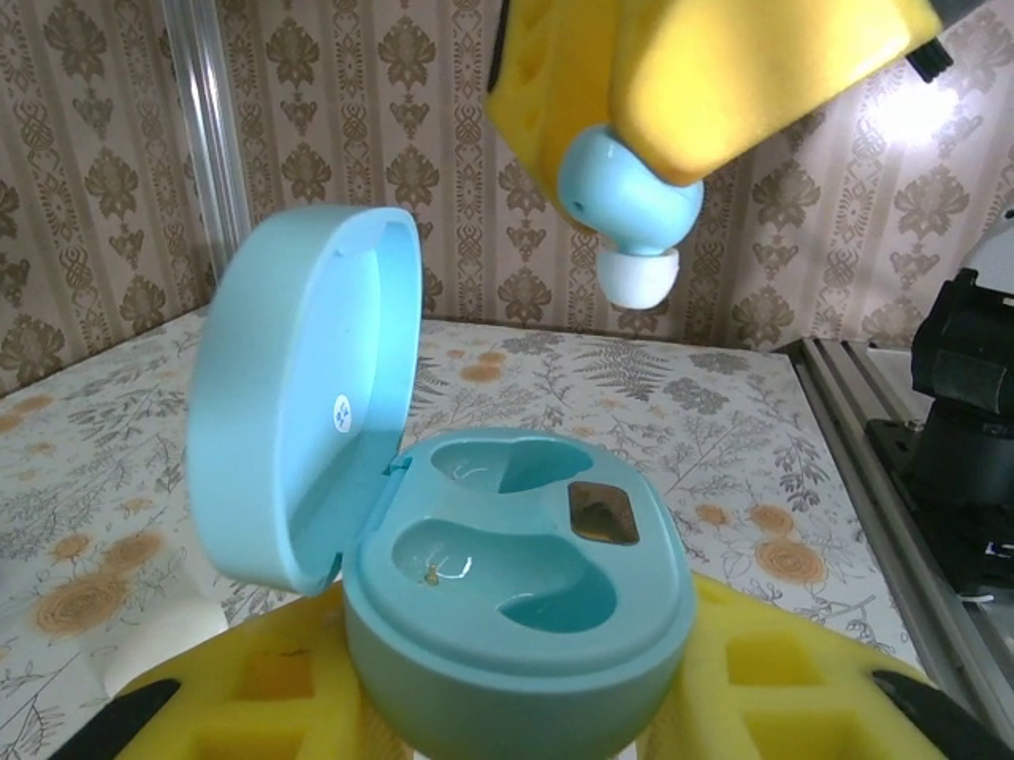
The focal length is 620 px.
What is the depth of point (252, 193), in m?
0.799
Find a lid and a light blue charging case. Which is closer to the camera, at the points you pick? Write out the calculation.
Lid: pixel (282, 328), depth ~ 4.8 cm
Light blue charging case: pixel (512, 561), depth ~ 7.3 cm
Compare the depths: 4.8 < 7.3
Closer to the camera: lid
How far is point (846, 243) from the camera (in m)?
0.657
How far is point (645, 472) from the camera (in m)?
0.454
